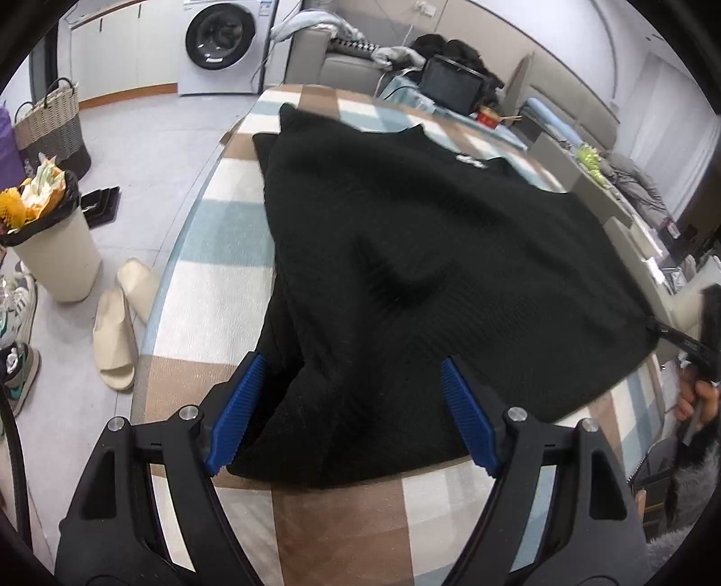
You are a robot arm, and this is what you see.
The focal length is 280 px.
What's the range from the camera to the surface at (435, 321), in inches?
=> 6.7 inches
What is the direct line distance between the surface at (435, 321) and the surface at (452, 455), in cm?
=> 8.3 centimetres
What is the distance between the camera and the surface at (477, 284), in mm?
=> 197 millimetres
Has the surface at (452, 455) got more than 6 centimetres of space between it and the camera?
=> yes
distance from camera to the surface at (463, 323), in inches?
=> 6.8 inches
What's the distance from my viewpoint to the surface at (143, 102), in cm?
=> 147.1 centimetres
